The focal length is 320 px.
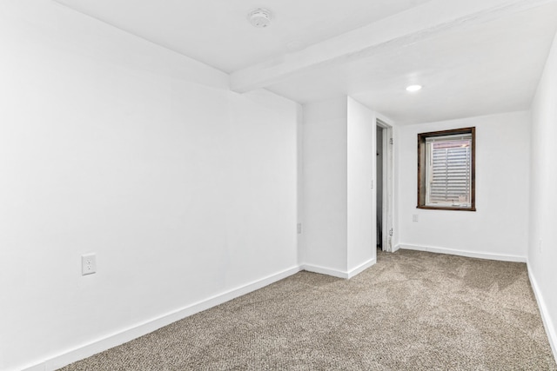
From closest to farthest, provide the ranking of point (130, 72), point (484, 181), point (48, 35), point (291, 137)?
point (48, 35), point (130, 72), point (291, 137), point (484, 181)

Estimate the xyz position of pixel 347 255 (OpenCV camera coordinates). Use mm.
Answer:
(790, 805, 3650)

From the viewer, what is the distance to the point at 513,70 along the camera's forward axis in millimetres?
2805

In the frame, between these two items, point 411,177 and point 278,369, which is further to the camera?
point 411,177

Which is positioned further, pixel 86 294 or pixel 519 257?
pixel 519 257

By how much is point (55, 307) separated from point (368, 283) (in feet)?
9.19

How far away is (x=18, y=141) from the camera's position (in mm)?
1760

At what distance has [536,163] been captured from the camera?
3.29 m

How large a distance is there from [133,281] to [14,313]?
2.21 feet

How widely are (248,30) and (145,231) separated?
5.30 ft

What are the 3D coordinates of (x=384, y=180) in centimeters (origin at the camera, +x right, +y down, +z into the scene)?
(167, -8, 506)

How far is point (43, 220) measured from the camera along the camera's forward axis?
6.08 ft

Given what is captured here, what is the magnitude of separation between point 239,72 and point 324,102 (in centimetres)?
127

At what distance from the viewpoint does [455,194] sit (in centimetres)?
502

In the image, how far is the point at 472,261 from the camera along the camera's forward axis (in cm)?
445

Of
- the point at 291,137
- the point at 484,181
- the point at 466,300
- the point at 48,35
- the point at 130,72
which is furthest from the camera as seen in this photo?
the point at 484,181

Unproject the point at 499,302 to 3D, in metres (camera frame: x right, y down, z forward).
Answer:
(2.00, 1.07, 2.90)

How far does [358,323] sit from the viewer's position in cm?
249

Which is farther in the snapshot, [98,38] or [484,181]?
[484,181]

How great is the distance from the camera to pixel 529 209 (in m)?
4.14

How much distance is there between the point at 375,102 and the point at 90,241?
10.7 feet

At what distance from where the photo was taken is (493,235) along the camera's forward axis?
4551 mm

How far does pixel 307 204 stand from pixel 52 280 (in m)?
2.70
